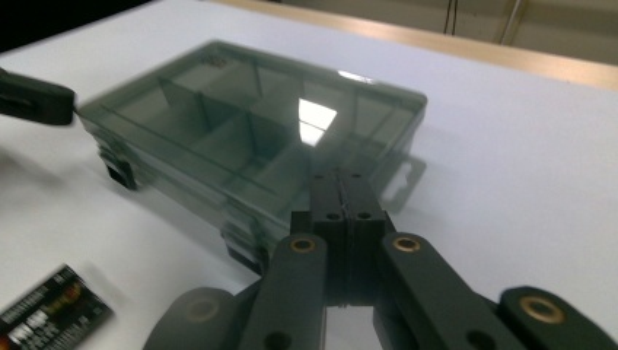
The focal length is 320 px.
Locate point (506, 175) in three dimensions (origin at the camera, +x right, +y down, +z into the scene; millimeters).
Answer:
(132, 1, 211)

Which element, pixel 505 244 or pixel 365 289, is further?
pixel 505 244

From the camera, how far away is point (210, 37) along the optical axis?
0.41m

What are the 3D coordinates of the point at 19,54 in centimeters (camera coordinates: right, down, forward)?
(-36.7, -15.2, 40.1)

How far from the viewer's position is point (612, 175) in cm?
20.6

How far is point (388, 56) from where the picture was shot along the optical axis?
1.114 ft

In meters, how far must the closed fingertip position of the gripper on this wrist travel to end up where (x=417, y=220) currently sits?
0.10

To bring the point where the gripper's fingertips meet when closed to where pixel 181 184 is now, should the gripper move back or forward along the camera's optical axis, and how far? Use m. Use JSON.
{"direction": "forward", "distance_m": 0.054}

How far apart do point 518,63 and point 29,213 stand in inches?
18.81

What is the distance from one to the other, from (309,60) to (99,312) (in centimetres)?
28.8

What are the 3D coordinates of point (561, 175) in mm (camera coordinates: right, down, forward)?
(168, 1, 208)

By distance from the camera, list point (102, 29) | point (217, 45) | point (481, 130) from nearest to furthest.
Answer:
point (481, 130) < point (217, 45) < point (102, 29)

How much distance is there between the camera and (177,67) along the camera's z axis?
25.8 cm

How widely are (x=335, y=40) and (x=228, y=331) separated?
377 mm

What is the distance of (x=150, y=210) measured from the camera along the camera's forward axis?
8.11 inches

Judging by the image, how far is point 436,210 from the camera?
7.63 inches

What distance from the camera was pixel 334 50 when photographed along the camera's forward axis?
0.36 metres

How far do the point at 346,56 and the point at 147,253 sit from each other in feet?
0.90

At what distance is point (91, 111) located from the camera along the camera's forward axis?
0.22 m

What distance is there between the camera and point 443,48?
0.40 meters

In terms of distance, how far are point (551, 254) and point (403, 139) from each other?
10.0 cm

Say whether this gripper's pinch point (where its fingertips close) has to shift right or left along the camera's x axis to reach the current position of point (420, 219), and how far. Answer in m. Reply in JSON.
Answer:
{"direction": "right", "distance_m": 0.058}

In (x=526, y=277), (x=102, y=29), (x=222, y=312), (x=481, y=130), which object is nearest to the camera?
(x=222, y=312)

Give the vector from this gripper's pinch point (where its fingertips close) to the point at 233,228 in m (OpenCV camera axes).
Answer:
(-0.044, 0.018, 0.035)

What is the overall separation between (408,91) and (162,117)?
0.17 meters

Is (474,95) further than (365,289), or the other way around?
(474,95)

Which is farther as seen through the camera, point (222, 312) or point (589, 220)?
point (589, 220)
